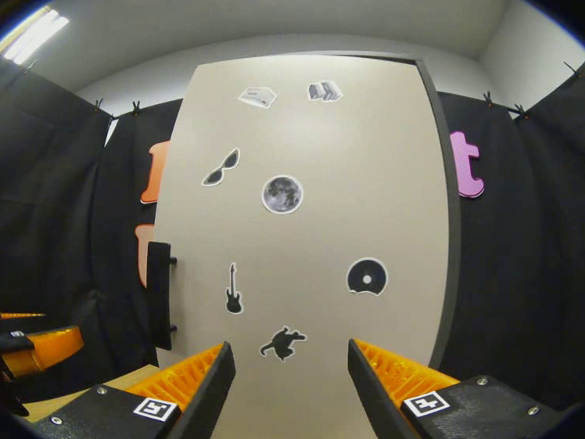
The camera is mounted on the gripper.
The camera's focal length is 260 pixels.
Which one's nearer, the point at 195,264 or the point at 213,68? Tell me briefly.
The point at 195,264 is nearer the lens.
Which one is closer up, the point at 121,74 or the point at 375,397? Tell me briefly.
Closer: the point at 375,397
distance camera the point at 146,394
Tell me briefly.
Approximately 6.7 cm.
